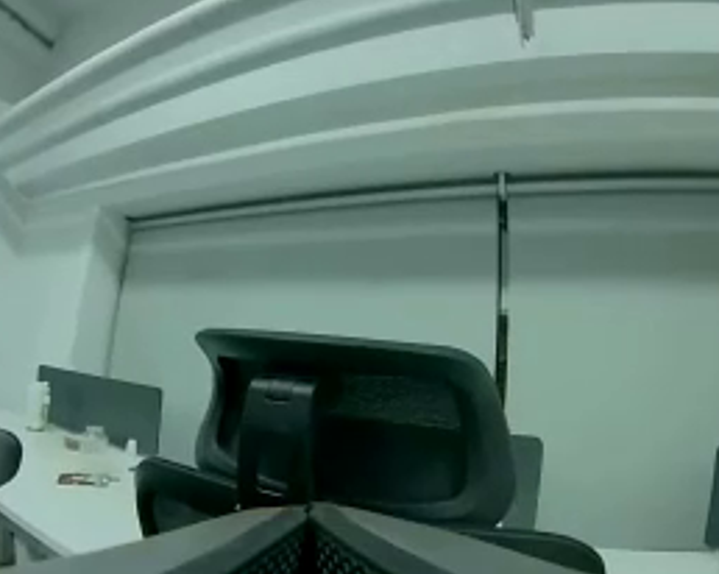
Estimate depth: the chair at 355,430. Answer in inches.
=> Approximately 14.1 in.
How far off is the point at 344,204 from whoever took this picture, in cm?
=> 151.1 cm from the camera.
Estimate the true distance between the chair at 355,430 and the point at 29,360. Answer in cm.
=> Somewhere around 213.5 cm.
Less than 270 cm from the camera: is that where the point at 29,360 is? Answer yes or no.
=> yes
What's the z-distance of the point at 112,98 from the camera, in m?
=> About 1.347 m from the camera.
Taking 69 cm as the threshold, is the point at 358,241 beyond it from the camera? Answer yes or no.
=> yes
